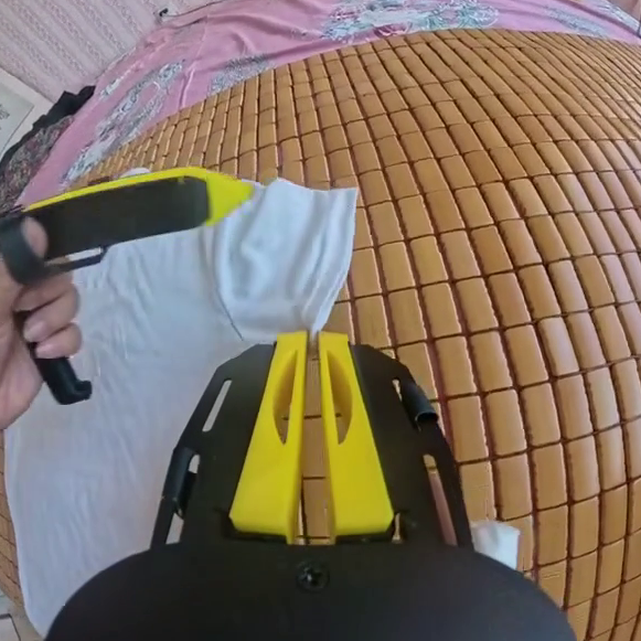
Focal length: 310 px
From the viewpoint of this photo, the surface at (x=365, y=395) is 8.7 centimeters away.
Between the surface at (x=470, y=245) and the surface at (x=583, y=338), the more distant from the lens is the surface at (x=470, y=245).
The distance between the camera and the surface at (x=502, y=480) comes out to 14.6 centimeters.
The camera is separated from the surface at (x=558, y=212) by 18.6 centimeters.
